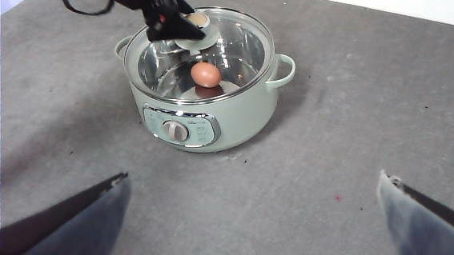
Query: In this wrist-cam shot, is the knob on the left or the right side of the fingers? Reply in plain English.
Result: The knob? left.
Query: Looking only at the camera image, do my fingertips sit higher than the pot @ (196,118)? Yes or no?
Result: No.
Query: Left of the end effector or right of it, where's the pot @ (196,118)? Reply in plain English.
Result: Left!
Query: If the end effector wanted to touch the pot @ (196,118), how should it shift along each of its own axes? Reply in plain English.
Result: Go 0.094 m to the left, 0.122 m down and 0.364 m forward.
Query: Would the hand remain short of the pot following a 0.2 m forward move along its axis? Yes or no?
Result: yes
